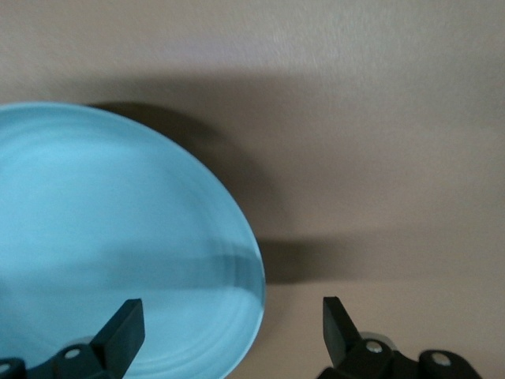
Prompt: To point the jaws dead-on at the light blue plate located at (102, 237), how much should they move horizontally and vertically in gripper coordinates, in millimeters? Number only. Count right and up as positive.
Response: (-79, 30)

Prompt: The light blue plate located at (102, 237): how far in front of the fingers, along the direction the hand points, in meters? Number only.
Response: 0.02

